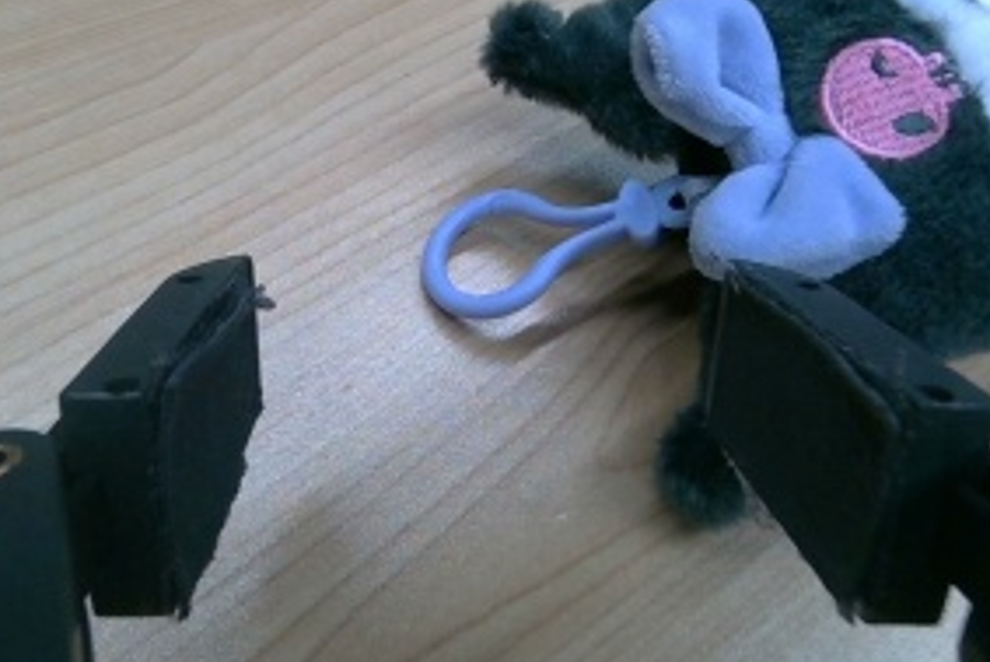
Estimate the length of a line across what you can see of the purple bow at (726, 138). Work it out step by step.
True size ~ 4.6 cm
Edges: (638, 18), (827, 274)
Size in the image = sqrt((827 - 638)**2 + (274 - 18)**2) = 318 px
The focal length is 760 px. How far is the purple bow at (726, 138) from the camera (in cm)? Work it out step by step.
Distance from the camera = focal length * true size / size in the image = 760 * 4.6 / 318 = 11.0 cm
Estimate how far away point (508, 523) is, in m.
0.121
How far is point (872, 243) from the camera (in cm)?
10.8
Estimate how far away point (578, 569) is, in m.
0.118
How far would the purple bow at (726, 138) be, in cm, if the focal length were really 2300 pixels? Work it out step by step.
Distance from the camera = focal length * true size / size in the image = 2300 * 4.6 / 318 = 33.3 cm
